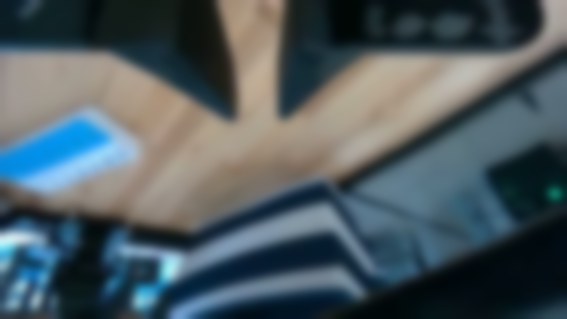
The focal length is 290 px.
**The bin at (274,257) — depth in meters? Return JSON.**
{"value_m": 0.418}

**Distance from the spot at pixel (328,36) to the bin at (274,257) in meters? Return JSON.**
{"value_m": 0.416}

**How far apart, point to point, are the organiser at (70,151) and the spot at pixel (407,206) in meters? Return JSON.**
{"value_m": 3.185}

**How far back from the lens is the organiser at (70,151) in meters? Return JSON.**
{"value_m": 0.387}

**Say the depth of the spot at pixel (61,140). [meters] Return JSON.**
{"value_m": 0.369}

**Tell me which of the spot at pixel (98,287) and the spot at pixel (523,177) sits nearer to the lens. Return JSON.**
{"value": "spot at pixel (98,287)"}

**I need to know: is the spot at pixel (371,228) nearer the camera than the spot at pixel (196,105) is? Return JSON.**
{"value": false}

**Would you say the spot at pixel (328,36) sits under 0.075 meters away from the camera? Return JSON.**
{"value": true}

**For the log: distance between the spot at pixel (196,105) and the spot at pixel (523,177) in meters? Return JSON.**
{"value_m": 2.952}

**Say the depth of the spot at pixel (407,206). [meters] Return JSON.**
{"value_m": 3.065}

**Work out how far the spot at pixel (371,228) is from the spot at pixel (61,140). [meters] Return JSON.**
{"value_m": 3.482}

